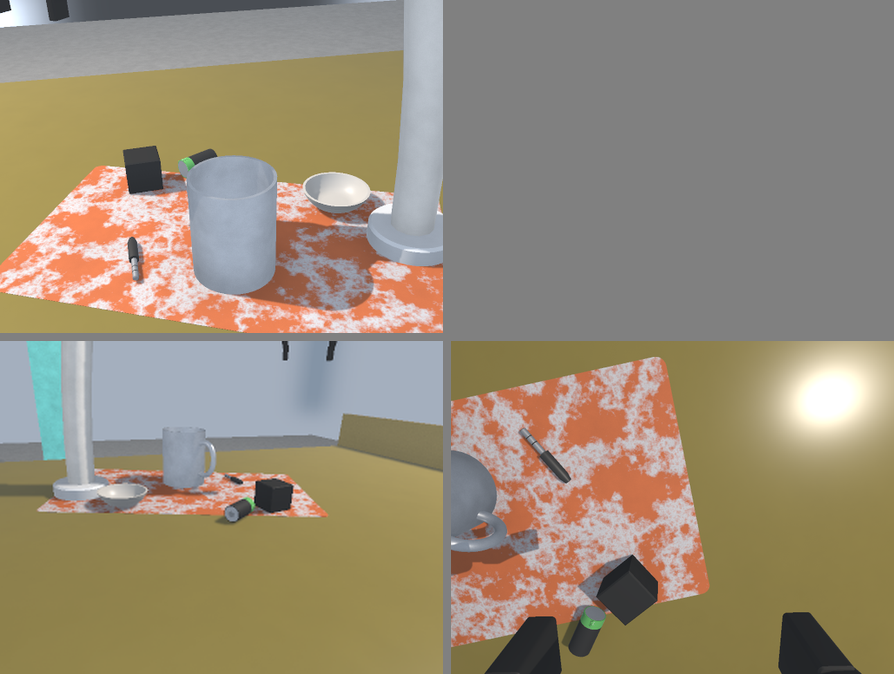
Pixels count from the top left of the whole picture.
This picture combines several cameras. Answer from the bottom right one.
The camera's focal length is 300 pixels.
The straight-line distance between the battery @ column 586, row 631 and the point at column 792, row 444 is 30.0 cm.
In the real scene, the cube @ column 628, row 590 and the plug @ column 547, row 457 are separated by 15.5 cm, point to point.
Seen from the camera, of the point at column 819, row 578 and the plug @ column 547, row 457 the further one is the point at column 819, row 578.
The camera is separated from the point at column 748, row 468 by 31.7 cm.
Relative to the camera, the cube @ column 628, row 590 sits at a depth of 29.6 cm.
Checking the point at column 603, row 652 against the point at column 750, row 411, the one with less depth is the point at column 750, row 411.
